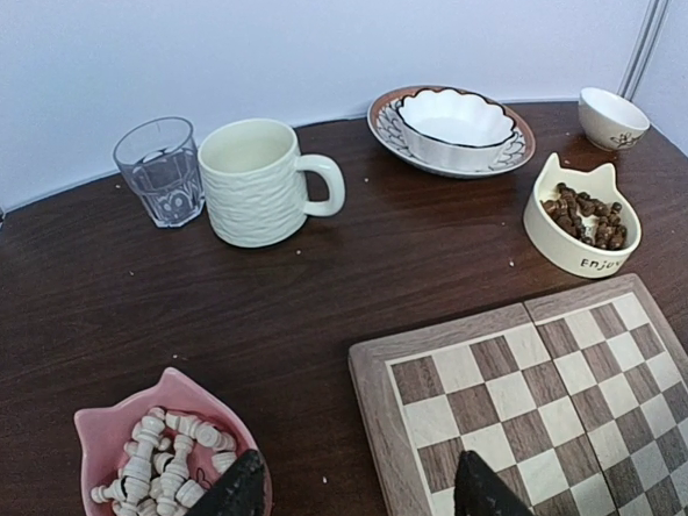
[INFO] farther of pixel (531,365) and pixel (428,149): pixel (428,149)
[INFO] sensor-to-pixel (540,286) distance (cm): 33.0
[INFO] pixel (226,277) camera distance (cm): 34.2
